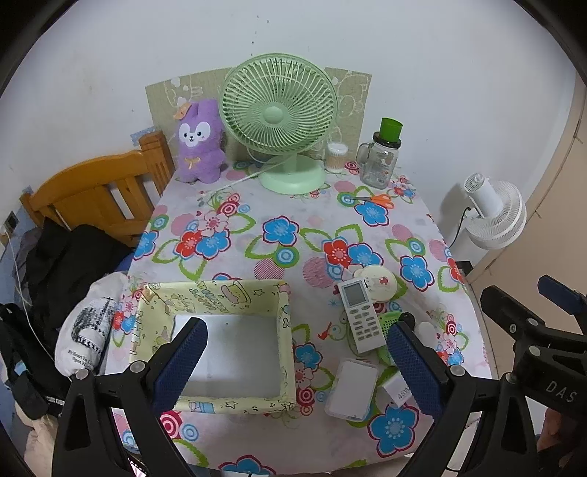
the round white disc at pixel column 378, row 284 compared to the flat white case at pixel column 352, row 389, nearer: The flat white case.
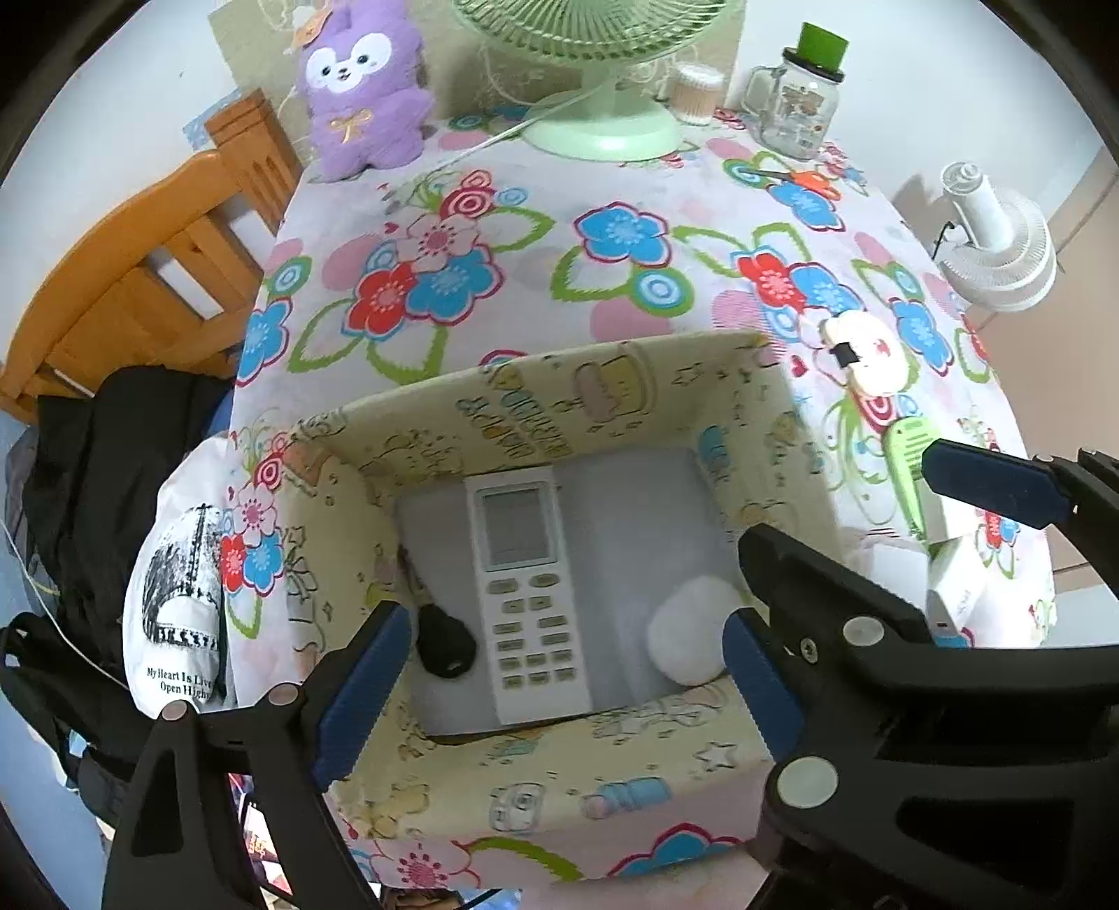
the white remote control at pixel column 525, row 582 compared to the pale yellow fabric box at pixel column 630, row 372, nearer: The pale yellow fabric box.
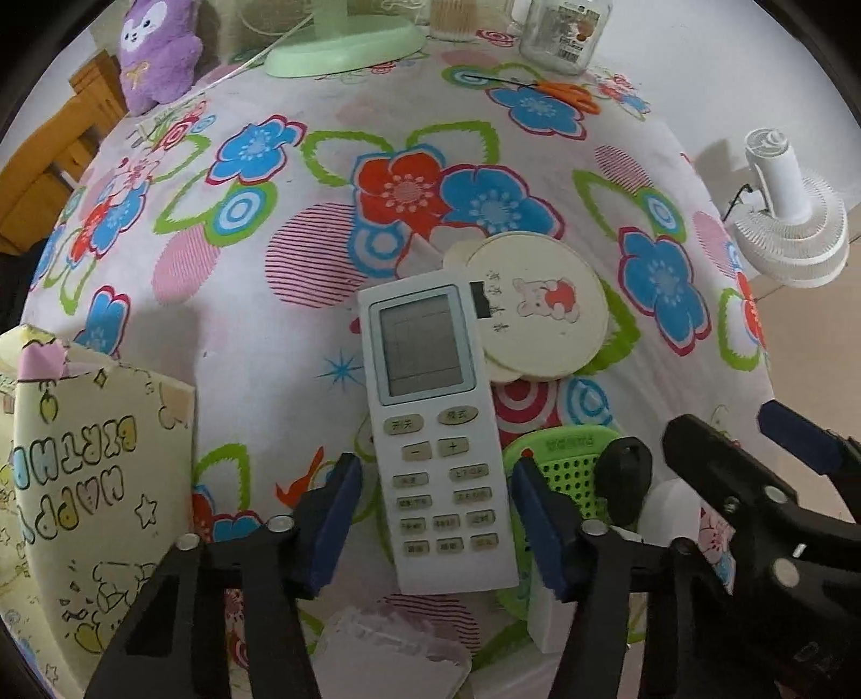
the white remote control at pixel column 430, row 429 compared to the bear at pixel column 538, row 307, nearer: The white remote control.
